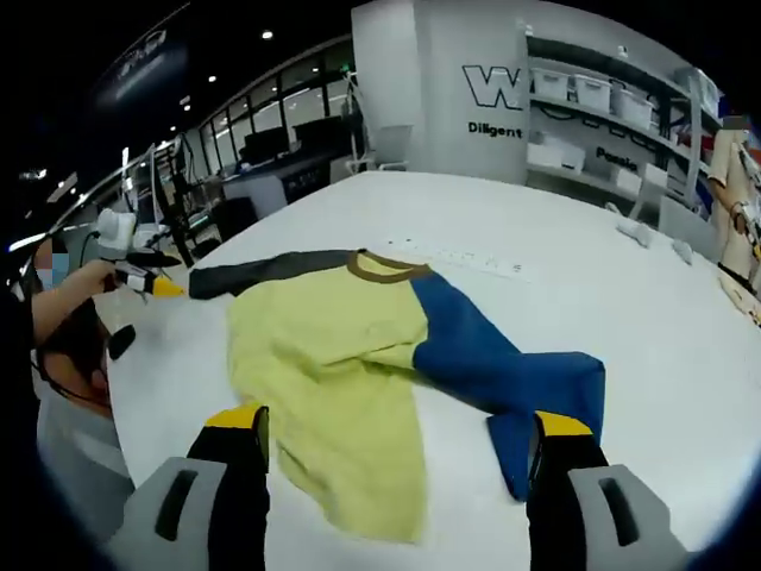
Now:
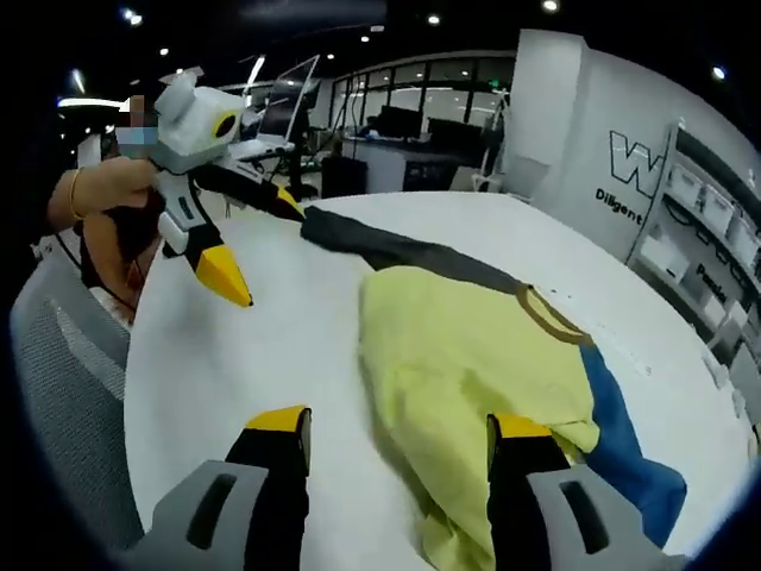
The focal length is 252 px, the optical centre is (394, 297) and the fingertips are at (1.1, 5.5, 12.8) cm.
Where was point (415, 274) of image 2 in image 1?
[258, 288]
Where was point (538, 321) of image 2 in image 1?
[365, 277]
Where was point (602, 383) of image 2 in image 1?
[440, 302]
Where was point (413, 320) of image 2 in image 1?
[252, 324]
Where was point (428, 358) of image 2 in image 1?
[270, 351]
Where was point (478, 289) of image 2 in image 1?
[312, 275]
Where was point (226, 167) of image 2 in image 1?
[125, 270]
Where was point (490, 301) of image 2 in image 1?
[322, 281]
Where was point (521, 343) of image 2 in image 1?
[347, 302]
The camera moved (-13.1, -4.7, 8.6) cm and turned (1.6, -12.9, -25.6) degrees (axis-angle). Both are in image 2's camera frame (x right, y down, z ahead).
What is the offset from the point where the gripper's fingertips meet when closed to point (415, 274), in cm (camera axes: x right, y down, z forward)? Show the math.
Match in image 1: (258, 288)
Lens distortion: too large to triangulate
Estimated depth ≈ 30.2 cm
Right of the camera ≈ 2.6 cm
Down from the camera ≈ -2.9 cm
From the fingertips = (right, down, depth) - fingertips = (2.6, -2.9, 30.2) - (1.1, 5.5, 12.8) = (1.5, -8.4, 17.4) cm
Between the fingers? no
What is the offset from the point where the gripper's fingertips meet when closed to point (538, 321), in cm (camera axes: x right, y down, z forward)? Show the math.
Match in image 1: (365, 277)
Lens distortion: too large to triangulate
Estimated depth ≈ 28.4 cm
Right of the camera ≈ 18.4 cm
Down from the camera ≈ 3.0 cm
From the fingertips = (right, down, depth) - fingertips = (18.4, 3.0, 28.4) - (1.1, 5.5, 12.8) = (17.3, -2.5, 15.6) cm
Between the fingers? no
